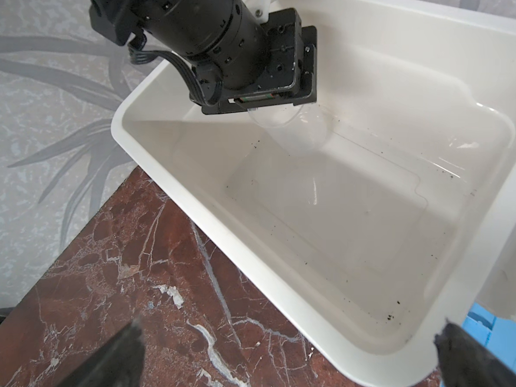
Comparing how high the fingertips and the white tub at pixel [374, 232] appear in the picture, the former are lower.
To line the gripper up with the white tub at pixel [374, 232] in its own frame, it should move 4 in right and 5 in down.
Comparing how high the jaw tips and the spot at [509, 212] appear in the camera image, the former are lower.
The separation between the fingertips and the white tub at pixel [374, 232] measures 10 in.
